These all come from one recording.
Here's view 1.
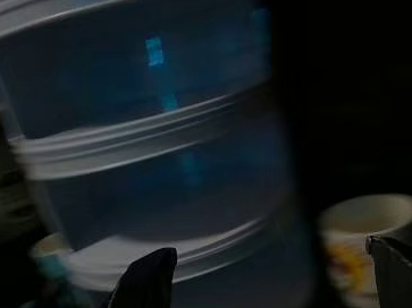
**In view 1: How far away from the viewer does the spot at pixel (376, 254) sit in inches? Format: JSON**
{"result_in": 4.2}

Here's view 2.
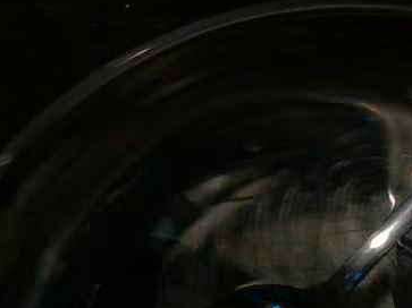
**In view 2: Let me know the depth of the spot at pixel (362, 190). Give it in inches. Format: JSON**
{"result_in": 5.0}

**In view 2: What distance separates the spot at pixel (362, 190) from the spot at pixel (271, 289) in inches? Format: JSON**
{"result_in": 1.5}

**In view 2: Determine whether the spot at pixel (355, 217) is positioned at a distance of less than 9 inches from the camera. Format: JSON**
{"result": true}

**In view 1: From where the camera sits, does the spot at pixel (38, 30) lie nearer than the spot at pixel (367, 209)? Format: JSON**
{"result": true}

